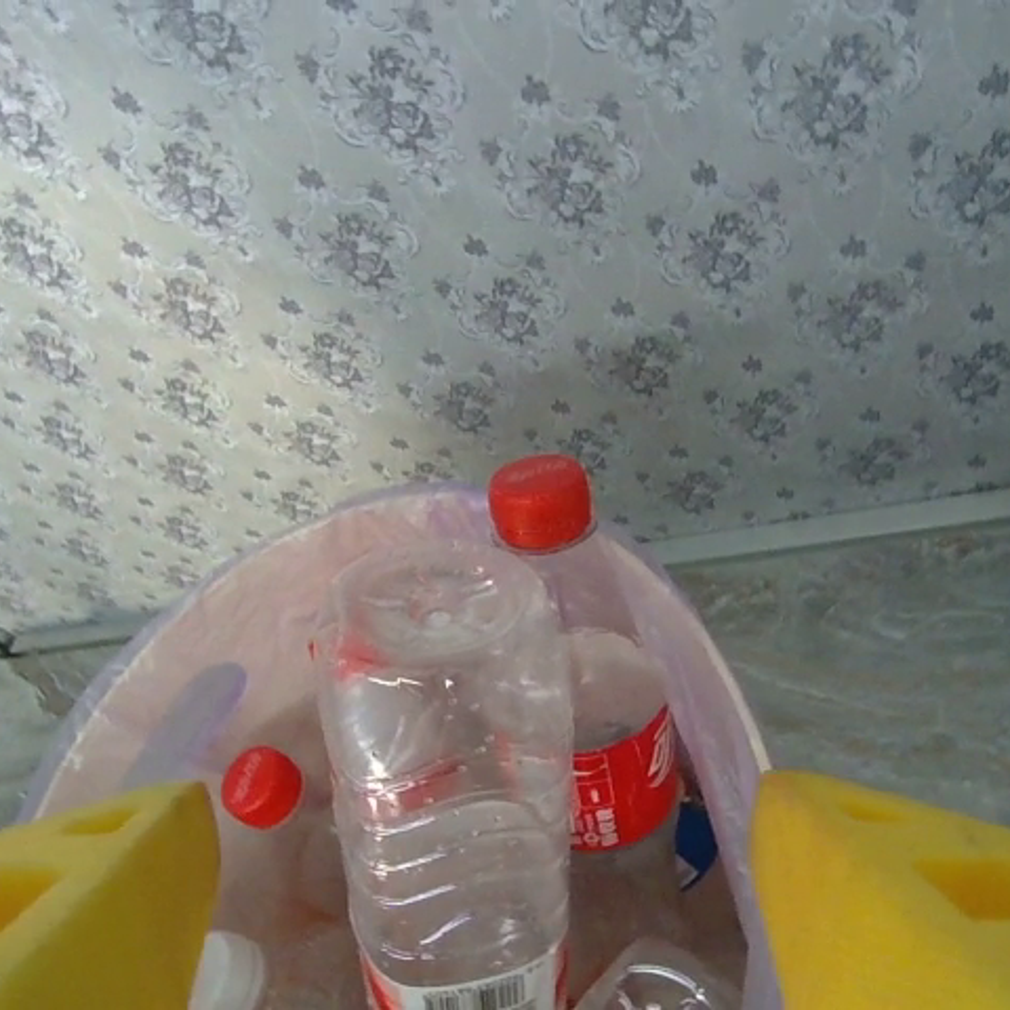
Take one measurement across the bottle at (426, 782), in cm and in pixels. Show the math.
True size ~ 6.2 cm
Endpoints: (332, 792), (569, 768)
Size in pixels = sqrt((569 - 332)**2 + (792 - 768)**2) = 238 px
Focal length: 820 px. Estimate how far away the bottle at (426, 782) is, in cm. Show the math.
Distance from the camera = focal length * true size / size in pixels = 820 * 6.2 / 238 = 21.4 cm
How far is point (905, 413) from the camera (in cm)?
48.7
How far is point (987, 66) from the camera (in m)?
0.32
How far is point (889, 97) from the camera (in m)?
0.34
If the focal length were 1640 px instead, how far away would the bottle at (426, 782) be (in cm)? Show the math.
Distance from the camera = focal length * true size / size in pixels = 1640 * 6.2 / 238 = 42.7 cm
